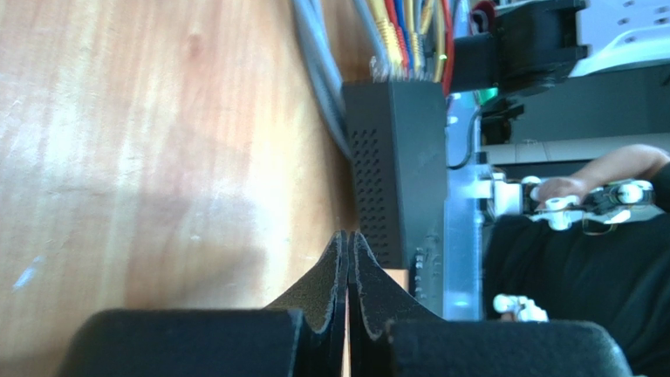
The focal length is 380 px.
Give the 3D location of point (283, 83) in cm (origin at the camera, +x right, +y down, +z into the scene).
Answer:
(-2.3, -4.8, 17.3)

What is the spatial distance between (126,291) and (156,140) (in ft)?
0.14

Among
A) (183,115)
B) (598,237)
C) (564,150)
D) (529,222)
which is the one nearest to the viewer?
(183,115)

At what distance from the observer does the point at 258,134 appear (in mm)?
156

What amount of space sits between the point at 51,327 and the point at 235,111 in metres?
0.09

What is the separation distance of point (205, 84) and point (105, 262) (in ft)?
0.21

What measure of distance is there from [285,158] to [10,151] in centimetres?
10.2

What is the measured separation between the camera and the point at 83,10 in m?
0.10

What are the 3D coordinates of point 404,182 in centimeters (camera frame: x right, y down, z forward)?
(3.7, -0.3, 20.1)

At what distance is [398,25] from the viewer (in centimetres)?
23.5

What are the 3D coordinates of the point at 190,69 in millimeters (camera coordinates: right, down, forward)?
(-47, -39, 125)

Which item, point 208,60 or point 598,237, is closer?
point 208,60

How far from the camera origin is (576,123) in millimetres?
4027

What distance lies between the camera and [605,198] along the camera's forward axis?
2.918 feet

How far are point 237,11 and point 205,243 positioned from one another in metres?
0.09

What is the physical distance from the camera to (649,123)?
3.73m

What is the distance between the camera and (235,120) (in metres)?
0.14

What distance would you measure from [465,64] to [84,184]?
40.7cm

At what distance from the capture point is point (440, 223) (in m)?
0.46

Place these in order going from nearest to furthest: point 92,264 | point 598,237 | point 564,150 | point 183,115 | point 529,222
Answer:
point 92,264 < point 183,115 < point 598,237 < point 529,222 < point 564,150

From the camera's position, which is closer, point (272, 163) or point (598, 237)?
point (272, 163)

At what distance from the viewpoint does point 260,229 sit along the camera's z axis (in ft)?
0.51

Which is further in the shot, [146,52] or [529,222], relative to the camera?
[529,222]
